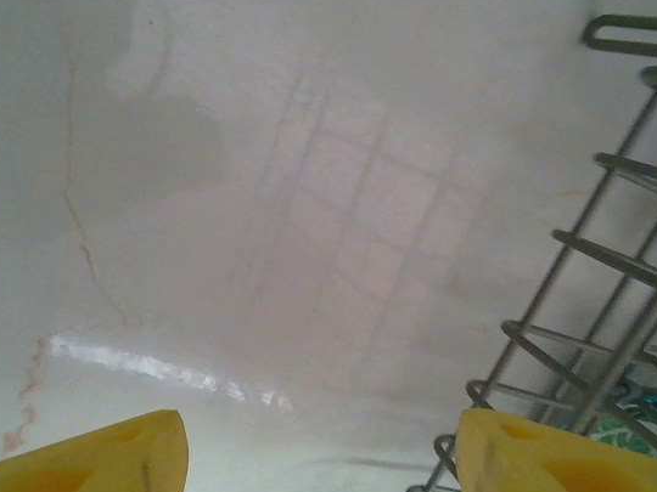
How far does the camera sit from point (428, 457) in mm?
261

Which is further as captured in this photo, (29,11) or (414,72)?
(414,72)

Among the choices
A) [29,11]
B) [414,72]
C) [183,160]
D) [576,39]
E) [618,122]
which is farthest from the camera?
[618,122]

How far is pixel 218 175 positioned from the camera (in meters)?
0.147

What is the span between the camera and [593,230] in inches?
9.52

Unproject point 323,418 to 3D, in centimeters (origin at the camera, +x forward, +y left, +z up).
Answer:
(21.1, 0.3, -7.7)

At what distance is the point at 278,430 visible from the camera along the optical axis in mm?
202

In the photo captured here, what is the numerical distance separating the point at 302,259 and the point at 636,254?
8.01 inches

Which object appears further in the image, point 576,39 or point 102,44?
point 576,39

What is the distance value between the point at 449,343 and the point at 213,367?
11.4cm

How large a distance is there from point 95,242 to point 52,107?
39 mm

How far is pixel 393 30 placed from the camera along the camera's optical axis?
0.154m

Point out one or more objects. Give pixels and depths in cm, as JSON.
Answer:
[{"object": "counter", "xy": [288, 185], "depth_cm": 15.9}]

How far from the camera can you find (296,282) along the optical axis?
0.576 ft

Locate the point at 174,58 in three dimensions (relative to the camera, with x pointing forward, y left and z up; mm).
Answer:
(129, 42, 51)

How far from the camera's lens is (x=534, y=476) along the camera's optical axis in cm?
6.5

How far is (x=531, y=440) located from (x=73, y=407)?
5.68 inches

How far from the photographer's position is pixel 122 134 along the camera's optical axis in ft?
0.428
